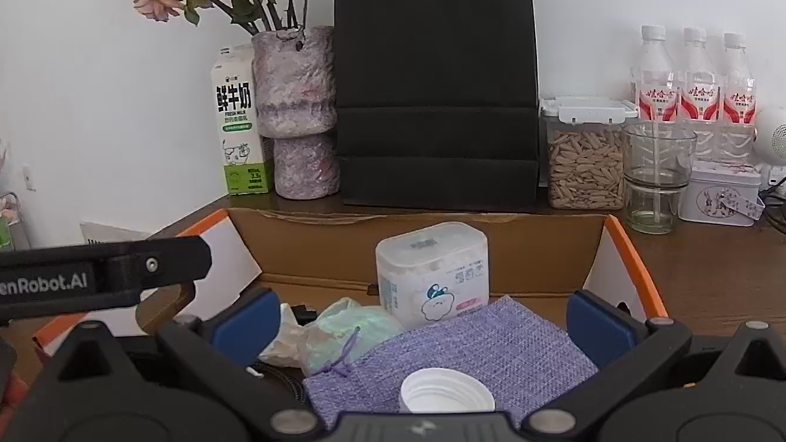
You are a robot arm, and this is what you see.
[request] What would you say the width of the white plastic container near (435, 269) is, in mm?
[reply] 66 mm
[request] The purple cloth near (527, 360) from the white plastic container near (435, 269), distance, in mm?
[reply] 70 mm
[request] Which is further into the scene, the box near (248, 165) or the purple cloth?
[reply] The box
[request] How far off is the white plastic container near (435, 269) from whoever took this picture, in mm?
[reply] 237 mm
